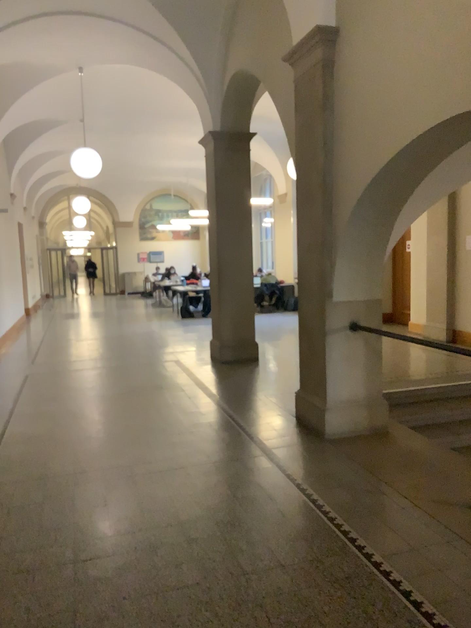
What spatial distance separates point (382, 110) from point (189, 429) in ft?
9.77

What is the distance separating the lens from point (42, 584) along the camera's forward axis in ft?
8.28

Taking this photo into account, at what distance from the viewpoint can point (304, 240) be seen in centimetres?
447

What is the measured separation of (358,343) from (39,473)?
2686 mm

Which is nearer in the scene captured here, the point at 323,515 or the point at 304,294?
the point at 323,515

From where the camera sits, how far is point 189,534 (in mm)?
2910

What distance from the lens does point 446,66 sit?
2934 mm

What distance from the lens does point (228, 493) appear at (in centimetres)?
341

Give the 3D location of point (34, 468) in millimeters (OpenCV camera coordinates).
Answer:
(-1462, 1180, 3844)

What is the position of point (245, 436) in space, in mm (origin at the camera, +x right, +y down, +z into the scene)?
(92, 1094, 4441)

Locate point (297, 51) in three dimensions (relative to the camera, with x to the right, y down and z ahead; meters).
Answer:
(0.51, -2.10, 4.31)

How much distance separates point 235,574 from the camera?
2.55 meters

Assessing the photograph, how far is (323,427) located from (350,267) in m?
1.35

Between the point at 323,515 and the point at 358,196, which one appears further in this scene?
the point at 358,196

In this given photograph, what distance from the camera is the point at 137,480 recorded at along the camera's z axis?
361cm

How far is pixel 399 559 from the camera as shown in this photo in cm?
261

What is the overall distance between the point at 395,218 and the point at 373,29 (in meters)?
1.38

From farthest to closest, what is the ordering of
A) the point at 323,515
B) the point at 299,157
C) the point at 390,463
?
the point at 299,157 > the point at 390,463 > the point at 323,515

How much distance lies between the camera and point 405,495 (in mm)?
3279

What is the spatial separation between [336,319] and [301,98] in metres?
1.85

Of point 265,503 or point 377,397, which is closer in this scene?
point 265,503

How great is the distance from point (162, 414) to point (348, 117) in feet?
10.1

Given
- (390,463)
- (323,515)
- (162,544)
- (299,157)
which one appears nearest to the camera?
(162,544)
